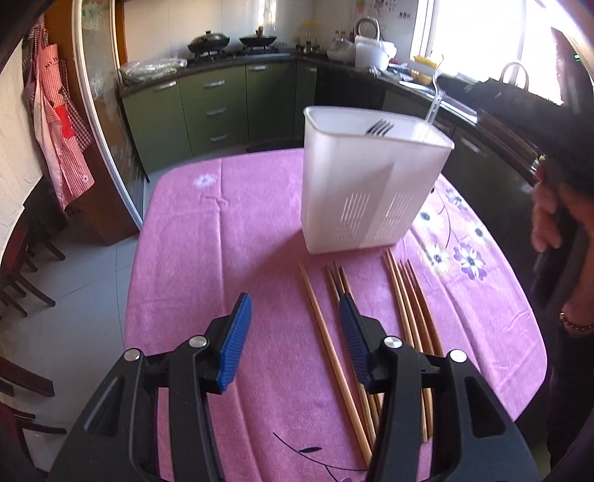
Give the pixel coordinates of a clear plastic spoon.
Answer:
(436,99)

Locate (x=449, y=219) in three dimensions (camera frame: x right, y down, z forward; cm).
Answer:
(27.4, -4.2, 33.3)

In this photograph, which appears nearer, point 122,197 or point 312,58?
point 122,197

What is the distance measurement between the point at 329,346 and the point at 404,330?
87 mm

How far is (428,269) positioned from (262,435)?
27.7 centimetres

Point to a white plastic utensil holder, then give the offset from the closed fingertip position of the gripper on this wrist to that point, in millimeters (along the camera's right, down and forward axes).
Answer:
(371, 185), offset (71, -87, 66)

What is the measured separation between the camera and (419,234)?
1.003 ft

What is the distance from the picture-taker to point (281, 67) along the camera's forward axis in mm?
1316

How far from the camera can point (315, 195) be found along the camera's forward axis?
203 millimetres

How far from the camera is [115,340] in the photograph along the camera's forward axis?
0.781 meters

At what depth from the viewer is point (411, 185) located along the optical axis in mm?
202

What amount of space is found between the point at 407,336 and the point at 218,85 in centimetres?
169.8

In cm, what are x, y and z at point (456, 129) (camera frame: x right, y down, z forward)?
(62.7, -44.1, 63.8)

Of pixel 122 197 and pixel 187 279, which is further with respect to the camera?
pixel 122 197

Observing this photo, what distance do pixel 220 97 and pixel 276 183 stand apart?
4.671 feet

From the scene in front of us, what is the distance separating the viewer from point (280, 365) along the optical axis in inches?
7.68

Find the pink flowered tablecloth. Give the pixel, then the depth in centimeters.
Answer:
(223,241), 28.4 centimeters

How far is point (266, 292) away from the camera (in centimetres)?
24.3

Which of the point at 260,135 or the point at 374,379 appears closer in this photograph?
the point at 374,379

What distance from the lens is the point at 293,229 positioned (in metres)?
0.301
